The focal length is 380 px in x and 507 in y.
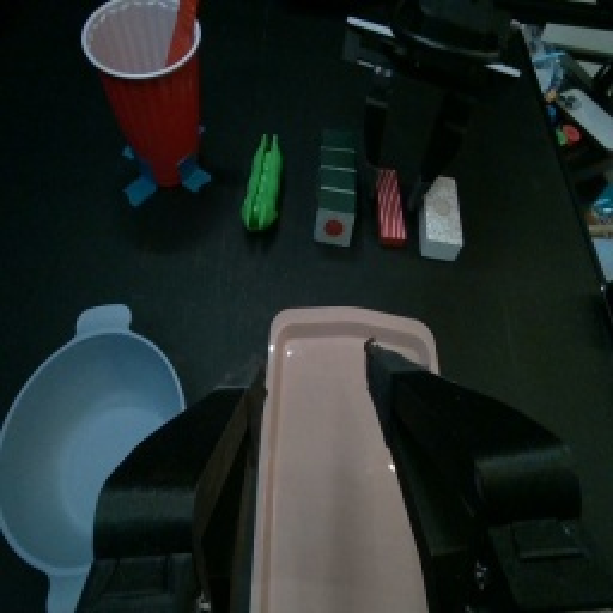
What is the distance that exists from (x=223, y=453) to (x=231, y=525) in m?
0.02

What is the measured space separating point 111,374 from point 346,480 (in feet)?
0.65

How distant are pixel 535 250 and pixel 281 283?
0.28 metres

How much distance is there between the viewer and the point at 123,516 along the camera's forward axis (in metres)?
0.06

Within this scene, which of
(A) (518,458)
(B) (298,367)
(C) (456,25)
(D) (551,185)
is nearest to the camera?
(A) (518,458)

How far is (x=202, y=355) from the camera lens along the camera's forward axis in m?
0.33

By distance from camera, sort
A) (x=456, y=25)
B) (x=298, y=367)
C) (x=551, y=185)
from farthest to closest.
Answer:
(x=551, y=185), (x=298, y=367), (x=456, y=25)

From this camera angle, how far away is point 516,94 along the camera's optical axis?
51.5 centimetres

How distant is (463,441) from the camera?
6.8 cm

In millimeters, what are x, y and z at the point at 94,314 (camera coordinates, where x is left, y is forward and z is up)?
(181, 316, -4)

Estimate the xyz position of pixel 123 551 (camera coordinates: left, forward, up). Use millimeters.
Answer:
(31, 62, -30)

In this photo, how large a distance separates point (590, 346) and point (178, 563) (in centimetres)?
42.3

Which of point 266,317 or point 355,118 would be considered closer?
point 266,317

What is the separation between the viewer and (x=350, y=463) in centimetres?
30.6

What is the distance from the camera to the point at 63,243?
1.213 feet

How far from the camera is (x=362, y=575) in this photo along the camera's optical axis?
274 mm

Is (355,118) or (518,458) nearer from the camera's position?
(518,458)

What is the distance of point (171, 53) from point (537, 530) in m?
0.38

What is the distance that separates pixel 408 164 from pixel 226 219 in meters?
0.21

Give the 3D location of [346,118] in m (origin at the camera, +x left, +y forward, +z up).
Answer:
(-0.048, 0.466, 0.178)

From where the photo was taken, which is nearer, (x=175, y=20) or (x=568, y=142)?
(x=175, y=20)

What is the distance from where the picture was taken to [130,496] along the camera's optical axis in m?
0.06

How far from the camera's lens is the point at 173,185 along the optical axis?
1.321 feet
